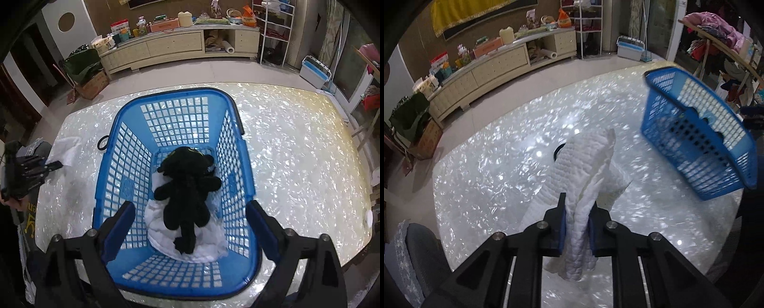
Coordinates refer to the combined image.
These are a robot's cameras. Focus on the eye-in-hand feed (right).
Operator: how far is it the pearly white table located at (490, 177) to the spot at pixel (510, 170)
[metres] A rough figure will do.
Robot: About 0.05 m, straight-line.
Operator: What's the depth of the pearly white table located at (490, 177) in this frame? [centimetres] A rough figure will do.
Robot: Its depth is about 25 cm.
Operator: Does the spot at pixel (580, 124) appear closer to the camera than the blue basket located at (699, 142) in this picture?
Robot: no
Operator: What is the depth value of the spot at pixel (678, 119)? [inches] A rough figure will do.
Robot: 7 in.
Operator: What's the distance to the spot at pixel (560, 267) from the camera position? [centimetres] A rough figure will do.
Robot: Depth: 9 cm.
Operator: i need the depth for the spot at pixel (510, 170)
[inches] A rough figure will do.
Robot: 10 in, roughly.
